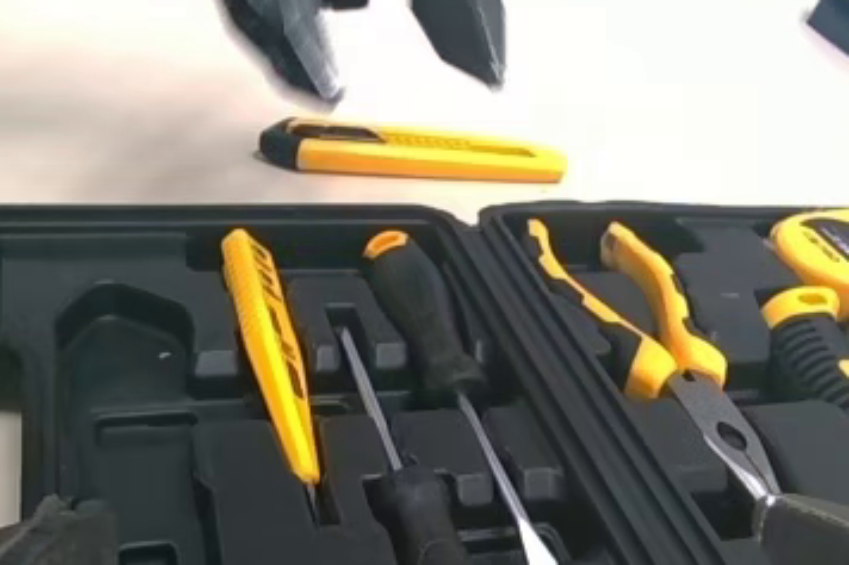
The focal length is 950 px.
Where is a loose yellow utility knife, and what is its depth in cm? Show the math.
Position in the image: (411, 151)
Edge pixels: (261, 143), (565, 162)
Size in the image = sqrt((565 - 261)**2 + (162 - 143)**2) = 305 px
Real size ~ 14.4 cm
Depth = focal length * real size / size in the image = 950 * 14.4 / 305 = 44.9 cm
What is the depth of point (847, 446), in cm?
27.1
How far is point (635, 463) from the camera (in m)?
0.253
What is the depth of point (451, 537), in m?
0.230
